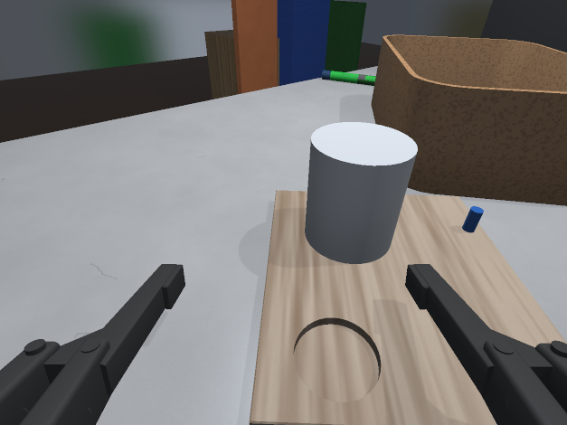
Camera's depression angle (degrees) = 37 deg
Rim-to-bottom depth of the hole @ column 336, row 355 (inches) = 0.2 inches
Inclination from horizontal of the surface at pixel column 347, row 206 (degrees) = 90 deg
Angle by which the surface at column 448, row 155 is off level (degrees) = 90 deg
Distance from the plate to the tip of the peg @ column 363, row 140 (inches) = 2.2 inches
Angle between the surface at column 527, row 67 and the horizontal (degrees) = 90 deg
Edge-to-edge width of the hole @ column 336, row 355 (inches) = 1.3 inches
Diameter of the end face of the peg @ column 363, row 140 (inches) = 1.9 inches
